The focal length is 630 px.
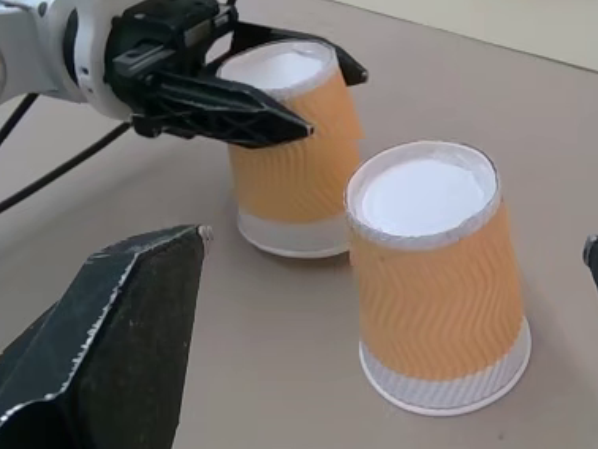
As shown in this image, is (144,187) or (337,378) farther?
(144,187)

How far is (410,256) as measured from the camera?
20.4 centimetres

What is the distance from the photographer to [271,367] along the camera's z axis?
0.889 feet

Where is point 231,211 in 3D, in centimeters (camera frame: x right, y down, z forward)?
(-3.7, -0.8, 35.8)

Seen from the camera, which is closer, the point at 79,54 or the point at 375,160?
the point at 375,160

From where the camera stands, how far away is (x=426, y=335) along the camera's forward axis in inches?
8.63

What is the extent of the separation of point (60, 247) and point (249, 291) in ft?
0.421

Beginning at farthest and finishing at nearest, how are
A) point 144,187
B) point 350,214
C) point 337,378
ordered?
point 144,187, point 337,378, point 350,214

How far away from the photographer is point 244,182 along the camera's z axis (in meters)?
0.298

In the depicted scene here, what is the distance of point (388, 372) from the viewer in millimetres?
241

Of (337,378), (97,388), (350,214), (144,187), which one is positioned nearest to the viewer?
(97,388)

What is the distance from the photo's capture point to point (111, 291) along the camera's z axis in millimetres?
71

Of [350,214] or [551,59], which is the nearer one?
[350,214]

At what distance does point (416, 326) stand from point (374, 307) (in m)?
0.018

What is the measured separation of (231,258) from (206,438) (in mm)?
101

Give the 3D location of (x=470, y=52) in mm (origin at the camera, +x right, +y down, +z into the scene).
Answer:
(122, -123, 433)

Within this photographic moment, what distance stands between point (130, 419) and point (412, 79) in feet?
1.267

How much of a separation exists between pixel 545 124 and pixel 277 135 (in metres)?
0.177

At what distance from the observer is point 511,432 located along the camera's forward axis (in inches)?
8.78

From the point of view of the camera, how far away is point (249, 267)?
319mm

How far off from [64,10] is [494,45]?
284 millimetres

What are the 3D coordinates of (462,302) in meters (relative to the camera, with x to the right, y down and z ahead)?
(0.056, 0.026, 0.211)

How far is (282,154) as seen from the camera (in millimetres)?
277
